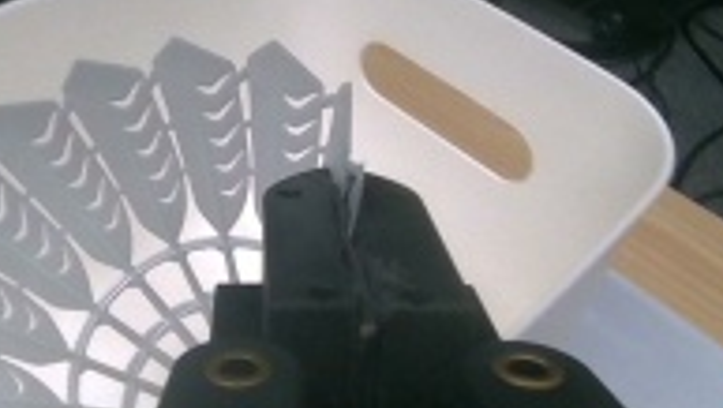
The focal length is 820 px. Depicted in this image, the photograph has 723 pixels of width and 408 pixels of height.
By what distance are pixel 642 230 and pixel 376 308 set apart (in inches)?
15.85

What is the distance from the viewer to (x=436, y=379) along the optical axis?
0.080 meters

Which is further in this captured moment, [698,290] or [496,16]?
[698,290]

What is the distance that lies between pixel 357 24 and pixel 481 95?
0.061 metres

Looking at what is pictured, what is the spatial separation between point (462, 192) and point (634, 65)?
1447 millimetres

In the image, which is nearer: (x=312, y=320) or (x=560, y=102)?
(x=312, y=320)

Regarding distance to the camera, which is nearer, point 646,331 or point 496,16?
point 496,16

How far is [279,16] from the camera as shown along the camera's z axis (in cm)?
33.6

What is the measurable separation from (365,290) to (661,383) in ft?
1.022

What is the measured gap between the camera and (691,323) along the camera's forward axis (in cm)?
39.0

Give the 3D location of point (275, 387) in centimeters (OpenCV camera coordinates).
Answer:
(-0.8, 1.6, 7.0)

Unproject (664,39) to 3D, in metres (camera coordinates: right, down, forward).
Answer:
(0.599, -0.331, 1.720)

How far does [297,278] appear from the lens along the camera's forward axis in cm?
8.6

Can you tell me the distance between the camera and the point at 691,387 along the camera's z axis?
0.364 m

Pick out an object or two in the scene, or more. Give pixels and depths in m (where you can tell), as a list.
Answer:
- bin [563,102]: 0.276 m
- fanned shuttlecock [61,256]

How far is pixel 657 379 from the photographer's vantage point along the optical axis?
0.365m

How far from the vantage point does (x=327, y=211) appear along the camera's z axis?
104 mm

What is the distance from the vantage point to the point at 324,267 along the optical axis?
88 millimetres
